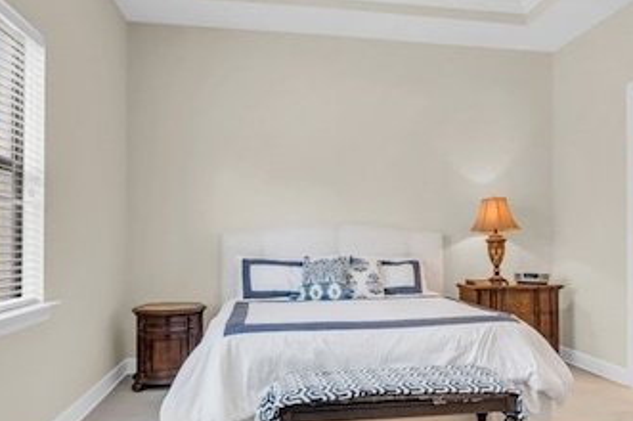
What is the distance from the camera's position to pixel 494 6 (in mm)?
4800

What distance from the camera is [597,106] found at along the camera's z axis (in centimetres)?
472

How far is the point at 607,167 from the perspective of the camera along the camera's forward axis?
179 inches

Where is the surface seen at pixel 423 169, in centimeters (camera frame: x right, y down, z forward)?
(100, -37, 527)

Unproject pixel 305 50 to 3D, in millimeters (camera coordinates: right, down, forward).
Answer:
(-77, -1398, 5216)

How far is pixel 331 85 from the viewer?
5216mm

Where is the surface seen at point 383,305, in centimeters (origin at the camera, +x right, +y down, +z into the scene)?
(45, 62, 375)

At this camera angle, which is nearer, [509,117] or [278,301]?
[278,301]

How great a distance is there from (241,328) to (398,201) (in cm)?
256

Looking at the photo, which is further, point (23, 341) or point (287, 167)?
point (287, 167)

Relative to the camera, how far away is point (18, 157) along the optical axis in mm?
3064

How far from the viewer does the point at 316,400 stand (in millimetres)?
2477

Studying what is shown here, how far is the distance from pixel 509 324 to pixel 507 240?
7.56 ft

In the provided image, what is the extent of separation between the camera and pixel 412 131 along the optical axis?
528cm

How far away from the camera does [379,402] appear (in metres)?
2.52

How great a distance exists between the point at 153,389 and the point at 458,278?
274 centimetres

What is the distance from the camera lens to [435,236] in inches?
203

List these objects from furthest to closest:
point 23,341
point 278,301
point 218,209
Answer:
point 218,209
point 278,301
point 23,341

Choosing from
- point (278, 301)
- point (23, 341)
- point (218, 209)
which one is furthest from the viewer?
point (218, 209)

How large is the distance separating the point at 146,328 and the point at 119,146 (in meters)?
1.47

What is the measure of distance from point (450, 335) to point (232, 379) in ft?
3.78

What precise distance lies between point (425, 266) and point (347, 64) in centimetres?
194
